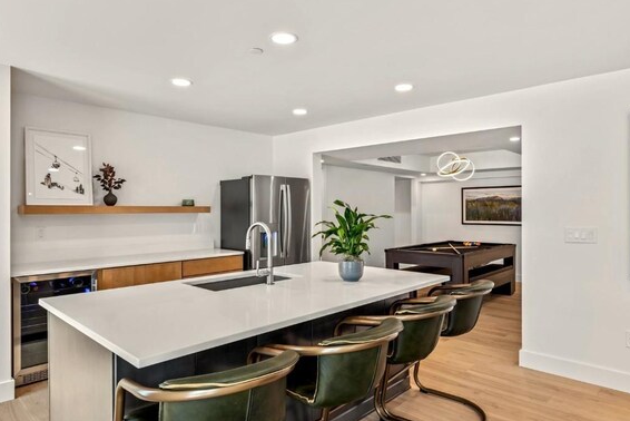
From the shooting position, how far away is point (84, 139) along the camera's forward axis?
4.04 meters

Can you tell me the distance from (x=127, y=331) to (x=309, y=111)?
10.7 feet

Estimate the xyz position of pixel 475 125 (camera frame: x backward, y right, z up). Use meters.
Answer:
(-3.86, 1.52, 0.80)

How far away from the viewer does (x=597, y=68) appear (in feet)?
10.1

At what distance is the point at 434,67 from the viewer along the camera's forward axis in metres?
3.03

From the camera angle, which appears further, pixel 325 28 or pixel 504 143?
pixel 504 143

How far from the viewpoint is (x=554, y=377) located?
334 cm

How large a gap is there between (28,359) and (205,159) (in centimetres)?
280

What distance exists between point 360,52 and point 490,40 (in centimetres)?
82

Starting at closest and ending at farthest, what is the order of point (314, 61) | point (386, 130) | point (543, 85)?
1. point (314, 61)
2. point (543, 85)
3. point (386, 130)

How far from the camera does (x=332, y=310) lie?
6.57 ft

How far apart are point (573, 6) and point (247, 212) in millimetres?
3537

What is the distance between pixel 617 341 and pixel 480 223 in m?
5.60

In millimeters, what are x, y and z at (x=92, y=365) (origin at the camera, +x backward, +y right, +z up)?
(-1786, -981, -686)

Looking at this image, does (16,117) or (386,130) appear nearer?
(16,117)

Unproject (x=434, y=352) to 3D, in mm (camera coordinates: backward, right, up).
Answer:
(-3903, 1151, -1366)

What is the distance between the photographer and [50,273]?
326 centimetres

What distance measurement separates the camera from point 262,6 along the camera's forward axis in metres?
2.11

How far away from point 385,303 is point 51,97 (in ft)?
11.6

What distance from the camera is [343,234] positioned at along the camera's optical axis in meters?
2.69

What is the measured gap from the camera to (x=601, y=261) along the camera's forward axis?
10.5ft

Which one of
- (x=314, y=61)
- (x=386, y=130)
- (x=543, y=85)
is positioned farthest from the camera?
(x=386, y=130)

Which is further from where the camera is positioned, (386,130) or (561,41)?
(386,130)
